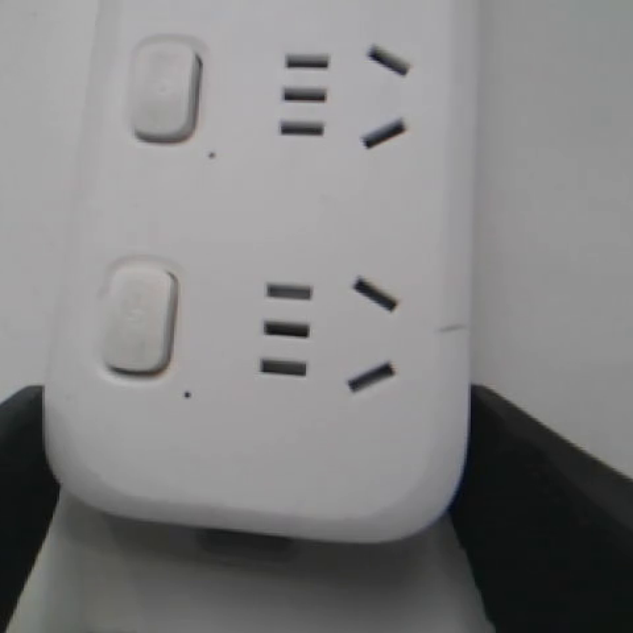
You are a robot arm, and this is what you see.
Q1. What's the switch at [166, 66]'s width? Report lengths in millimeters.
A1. 13 mm

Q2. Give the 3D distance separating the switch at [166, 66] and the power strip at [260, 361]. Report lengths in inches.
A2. 2.3 in

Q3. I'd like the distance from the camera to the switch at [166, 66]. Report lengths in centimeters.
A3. 12.0 cm

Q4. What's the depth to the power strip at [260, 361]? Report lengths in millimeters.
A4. 105 mm

